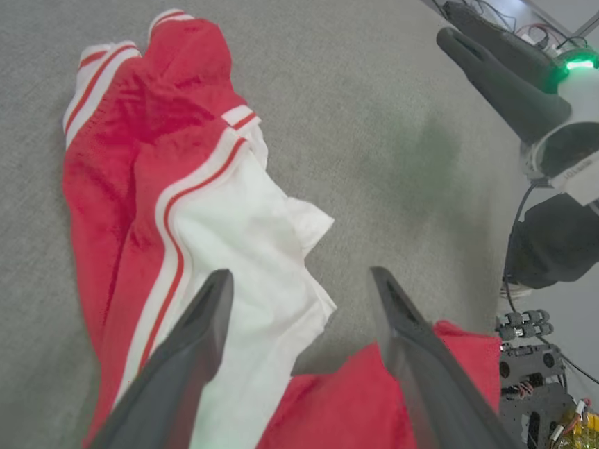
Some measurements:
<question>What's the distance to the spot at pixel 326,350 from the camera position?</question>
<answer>21.3 cm</answer>
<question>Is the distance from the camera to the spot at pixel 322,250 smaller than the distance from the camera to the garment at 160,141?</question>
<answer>No</answer>
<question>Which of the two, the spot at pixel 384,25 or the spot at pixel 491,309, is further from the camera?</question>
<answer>The spot at pixel 384,25</answer>
